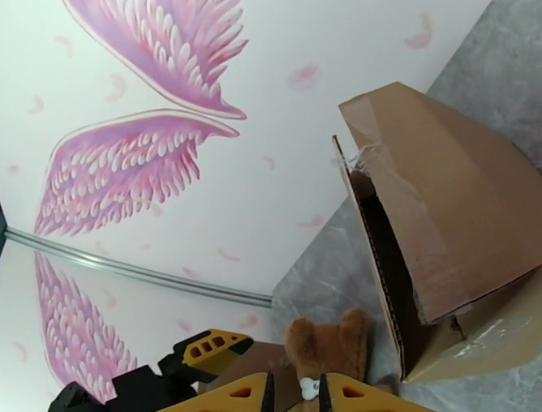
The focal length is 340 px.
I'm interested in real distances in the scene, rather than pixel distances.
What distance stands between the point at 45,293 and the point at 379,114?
3.397ft

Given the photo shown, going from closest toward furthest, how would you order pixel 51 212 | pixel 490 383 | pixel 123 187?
pixel 490 383
pixel 123 187
pixel 51 212

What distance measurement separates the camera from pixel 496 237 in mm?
144

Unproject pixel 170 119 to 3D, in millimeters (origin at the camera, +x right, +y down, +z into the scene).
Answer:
(-188, -160, 604)

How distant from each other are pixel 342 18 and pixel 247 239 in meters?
0.58

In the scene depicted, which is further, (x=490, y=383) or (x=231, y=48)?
(x=231, y=48)

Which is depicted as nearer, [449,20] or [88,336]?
[449,20]

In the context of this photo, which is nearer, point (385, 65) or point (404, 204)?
point (404, 204)

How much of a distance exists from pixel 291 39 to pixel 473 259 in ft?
1.46

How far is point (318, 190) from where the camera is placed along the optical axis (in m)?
0.72

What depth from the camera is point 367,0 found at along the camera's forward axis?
1.375 feet

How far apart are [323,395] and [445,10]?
1.792 feet

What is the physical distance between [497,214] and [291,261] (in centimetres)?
79.5

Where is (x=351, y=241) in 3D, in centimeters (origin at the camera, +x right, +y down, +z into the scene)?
(15.8, 6.9, 66.2)

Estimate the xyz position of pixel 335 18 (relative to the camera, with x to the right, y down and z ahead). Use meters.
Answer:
(0.091, -0.282, 0.448)

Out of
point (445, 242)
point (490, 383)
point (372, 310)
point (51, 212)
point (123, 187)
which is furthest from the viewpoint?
point (51, 212)

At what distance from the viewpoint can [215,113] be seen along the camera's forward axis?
59.4 centimetres

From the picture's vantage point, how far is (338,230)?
0.73m

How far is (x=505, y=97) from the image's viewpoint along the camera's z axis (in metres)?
0.34

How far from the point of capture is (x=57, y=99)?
553mm

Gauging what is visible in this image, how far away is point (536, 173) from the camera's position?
260 mm

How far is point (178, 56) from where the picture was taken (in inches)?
20.03

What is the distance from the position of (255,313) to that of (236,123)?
0.66m
